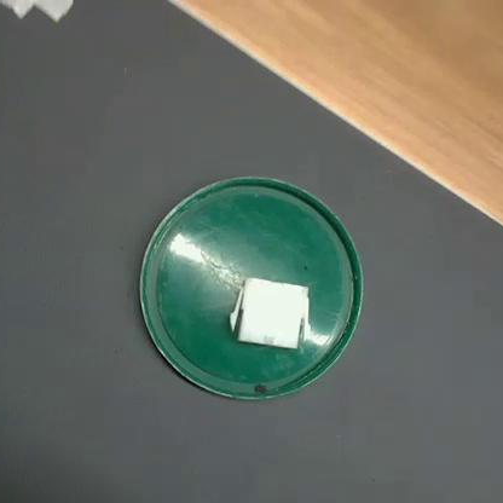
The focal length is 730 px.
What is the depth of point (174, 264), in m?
0.290
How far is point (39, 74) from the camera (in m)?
0.290
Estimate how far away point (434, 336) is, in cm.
31.7
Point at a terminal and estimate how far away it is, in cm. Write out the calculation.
Position in the image: (269, 312)
Edge pixels: (235, 308), (307, 319)
Apparent size = sqrt((307 - 235)^2 + (319 - 308)^2) = 73 px
Physical size ≈ 2.9 cm
Depth = focal length * physical size / apparent size = 730 * 2.9 / 73 = 29.0 cm
